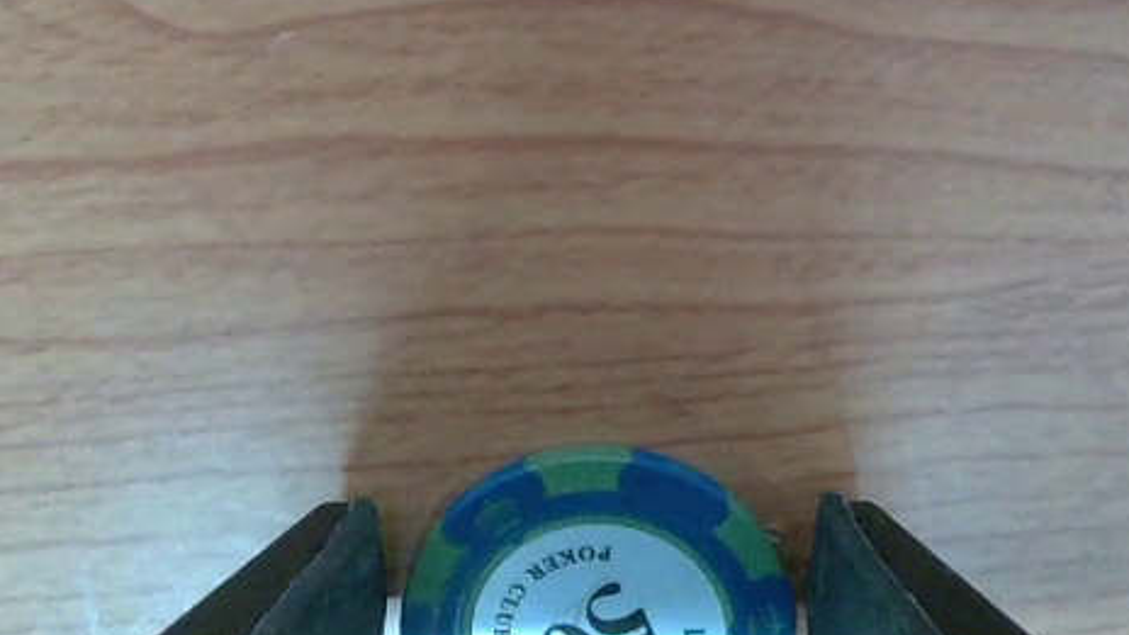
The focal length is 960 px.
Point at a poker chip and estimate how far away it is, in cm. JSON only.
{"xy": [599, 609], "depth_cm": 9.1}
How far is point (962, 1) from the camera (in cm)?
8.6
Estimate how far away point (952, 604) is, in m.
0.07
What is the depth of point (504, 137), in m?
0.09
